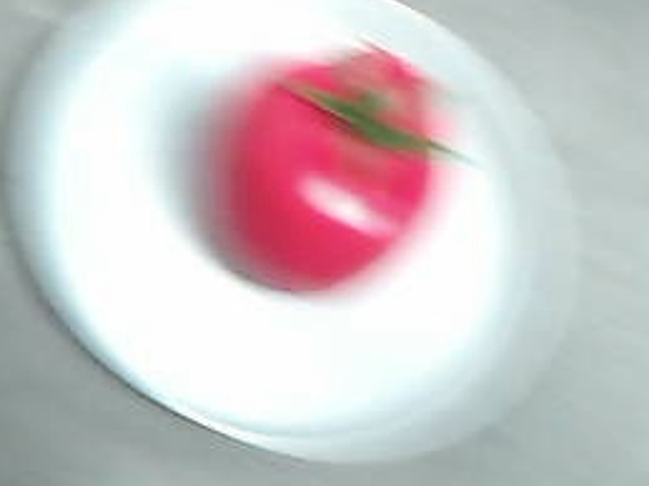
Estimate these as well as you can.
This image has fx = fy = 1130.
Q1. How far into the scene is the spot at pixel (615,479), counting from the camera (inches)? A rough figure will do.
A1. About 16 in.

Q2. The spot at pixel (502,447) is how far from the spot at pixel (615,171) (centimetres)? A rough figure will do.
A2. About 13 cm.

